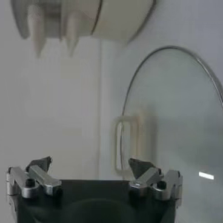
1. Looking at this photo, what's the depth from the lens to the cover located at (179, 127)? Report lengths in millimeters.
273 millimeters.
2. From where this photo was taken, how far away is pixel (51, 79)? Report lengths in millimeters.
643 millimeters.
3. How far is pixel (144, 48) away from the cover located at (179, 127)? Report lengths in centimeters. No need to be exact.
16 centimeters.
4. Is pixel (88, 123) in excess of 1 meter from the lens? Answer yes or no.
No.
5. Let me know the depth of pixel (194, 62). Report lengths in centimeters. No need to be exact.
25 centimeters.
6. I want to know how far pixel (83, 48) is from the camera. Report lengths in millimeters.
673 millimeters.
